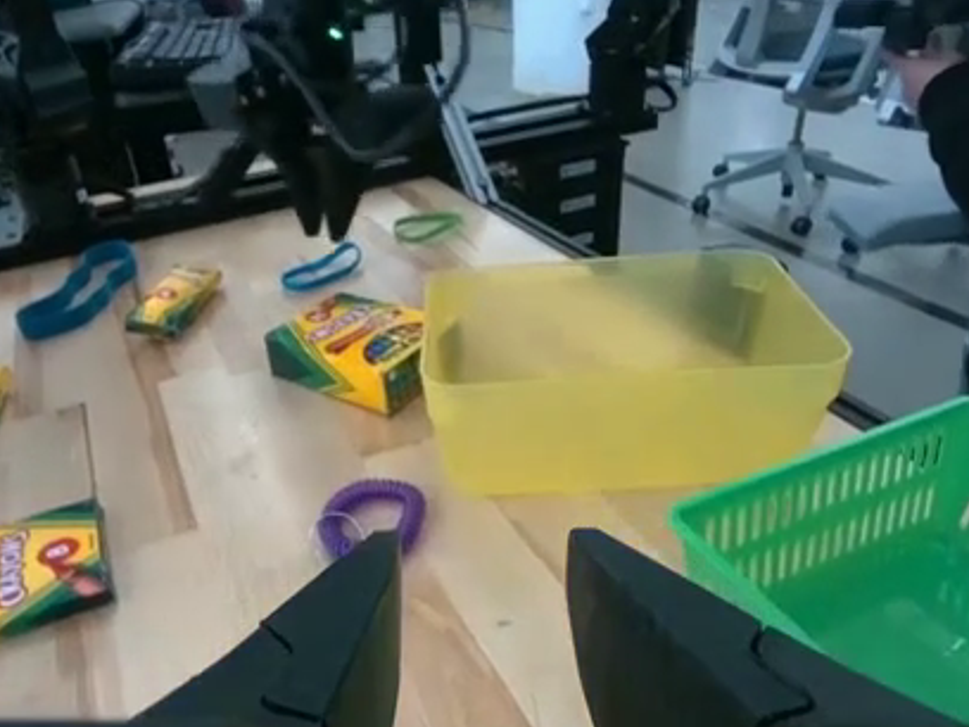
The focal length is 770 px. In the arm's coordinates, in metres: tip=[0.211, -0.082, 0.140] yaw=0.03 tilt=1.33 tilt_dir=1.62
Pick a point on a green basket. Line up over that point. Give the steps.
Green basket: at (951, 547)
Where the gripper would land: below the image
Error right in the image ≈ 0.196 m
Error up in the image ≈ 0.153 m
Image right, in the arm's axes = (cos(yaw), sin(yaw)) = (cos(0.03), sin(0.03)) = (1.000, 0.030)
Image up, in the arm's axes = (-sin(yaw), cos(yaw)) = (-0.030, 1.000)
Move = error right × image right + error up × image up = 0.196 × (1.000, 0.030) + 0.153 × (-0.030, 1.000) = (0.191, 0.159) m
Target = tip + move = (0.211, -0.082) + (0.191, 0.159) = (0.402, 0.077) m
Distance to move = √(0.191² + 0.159²) = 0.249 m
Lined up before moving (within 0.02 m)? 0.249 ≥ 0.02, so no
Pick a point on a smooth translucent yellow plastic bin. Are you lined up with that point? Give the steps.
Smooth translucent yellow plastic bin: at (549, 333)
Where the gripper would land: below the image
Error right in the image ≈ 0.053 m
Error up in the image ≈ 0.321 m
Image right, in the arm's axes = (cos(yaw), sin(yaw)) = (cos(0.03), sin(0.03)) = (1.000, 0.030)
Image up, in the arm's axes = (-sin(yaw), cos(yaw)) = (-0.030, 1.000)
Move = error right × image right + error up × image up = 0.053 × (1.000, 0.030) + 0.321 × (-0.030, 1.000) = (0.043, 0.323) m
Target = tip + move = (0.211, -0.082) + (0.043, 0.323) = (0.254, 0.241) m
Distance to move = √(0.043² + 0.323²) = 0.326 m
Lined up (within 0.02 m)? 0.326 ≥ 0.02, so no
